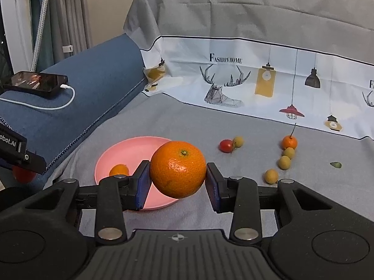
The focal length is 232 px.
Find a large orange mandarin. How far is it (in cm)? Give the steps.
Location: (177, 168)
Endpoints: (177, 140), (177, 199)
Size in pixels = 199 − 140 = 59 px
Physical size ≈ 3.4 cm
Distance from the camera = focal length × physical size ÷ size in pixels = 232 × 3.4 ÷ 59 = 13.4 cm
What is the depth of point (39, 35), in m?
0.75
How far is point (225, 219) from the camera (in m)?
0.35
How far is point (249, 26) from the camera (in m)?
0.70
